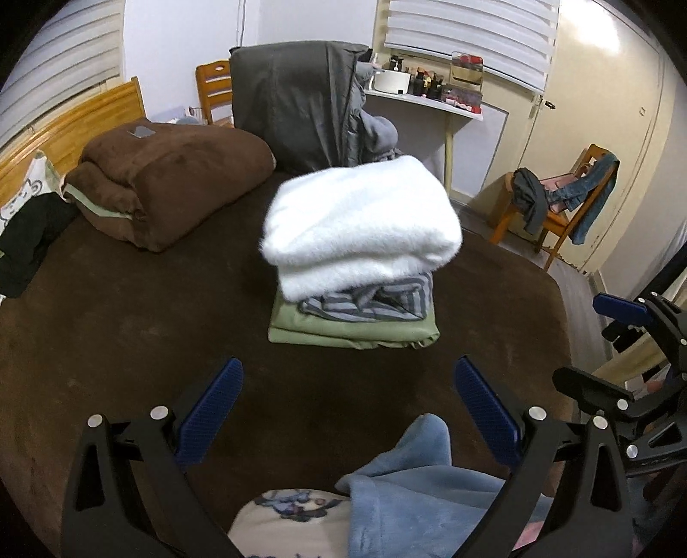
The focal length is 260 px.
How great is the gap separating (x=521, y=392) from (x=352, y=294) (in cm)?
36.4

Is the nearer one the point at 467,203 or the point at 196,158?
the point at 196,158

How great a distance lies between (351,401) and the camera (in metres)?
0.361

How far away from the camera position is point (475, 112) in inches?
54.57

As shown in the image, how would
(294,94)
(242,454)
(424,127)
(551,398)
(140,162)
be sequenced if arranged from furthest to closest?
(424,127), (294,94), (140,162), (551,398), (242,454)

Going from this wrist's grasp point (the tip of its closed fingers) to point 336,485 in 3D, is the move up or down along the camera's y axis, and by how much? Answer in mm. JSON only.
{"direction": "down", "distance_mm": 208}

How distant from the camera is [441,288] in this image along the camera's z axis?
1.719 feet

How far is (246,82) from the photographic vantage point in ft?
1.820

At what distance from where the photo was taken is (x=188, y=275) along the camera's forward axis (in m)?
0.483

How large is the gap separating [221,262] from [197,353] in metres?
0.211

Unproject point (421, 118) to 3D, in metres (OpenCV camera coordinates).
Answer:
(0.602, -1.283, 1.709)

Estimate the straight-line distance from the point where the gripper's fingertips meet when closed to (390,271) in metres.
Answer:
0.201

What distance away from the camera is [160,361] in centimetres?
35.7

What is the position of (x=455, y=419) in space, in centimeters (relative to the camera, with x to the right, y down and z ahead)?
(17.4, 21.3, 34.7)

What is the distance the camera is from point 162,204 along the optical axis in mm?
456

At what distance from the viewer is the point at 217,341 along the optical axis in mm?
398

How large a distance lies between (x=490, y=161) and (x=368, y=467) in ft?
7.086

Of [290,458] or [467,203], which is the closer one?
[290,458]

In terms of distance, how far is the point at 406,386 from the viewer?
1.251 ft

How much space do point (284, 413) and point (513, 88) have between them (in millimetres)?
2174

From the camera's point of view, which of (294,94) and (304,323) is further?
(294,94)

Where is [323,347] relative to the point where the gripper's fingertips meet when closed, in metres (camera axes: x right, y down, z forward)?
(-0.033, 0.068, 0.282)

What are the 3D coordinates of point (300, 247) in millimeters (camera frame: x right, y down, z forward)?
(-50, -40, 296)

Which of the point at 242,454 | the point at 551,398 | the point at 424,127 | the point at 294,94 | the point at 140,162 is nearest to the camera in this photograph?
the point at 242,454

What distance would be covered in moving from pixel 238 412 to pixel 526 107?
2209mm

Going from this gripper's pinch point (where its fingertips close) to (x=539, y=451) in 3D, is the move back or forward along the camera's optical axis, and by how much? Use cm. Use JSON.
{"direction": "back", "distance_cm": 8.3}

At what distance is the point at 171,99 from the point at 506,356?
1941mm
